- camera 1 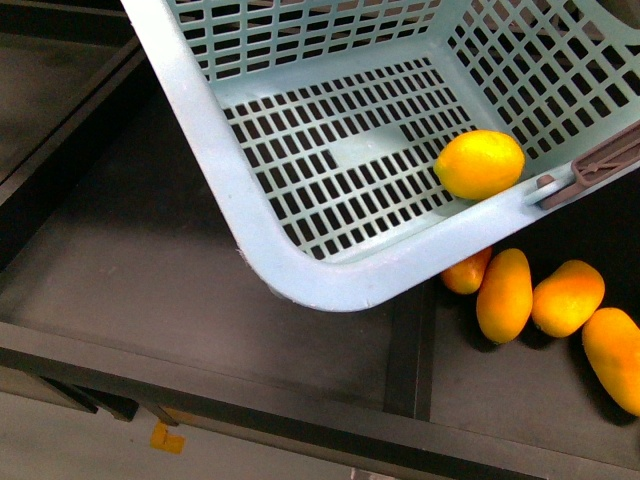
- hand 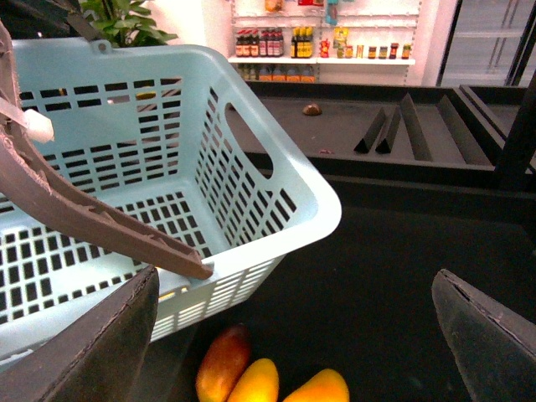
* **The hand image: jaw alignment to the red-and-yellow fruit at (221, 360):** 0.07 meters left, 0.33 meters down.
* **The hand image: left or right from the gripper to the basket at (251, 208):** Left.
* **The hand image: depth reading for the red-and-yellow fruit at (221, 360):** 0.44 meters.
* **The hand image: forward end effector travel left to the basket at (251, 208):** 0.25 meters.
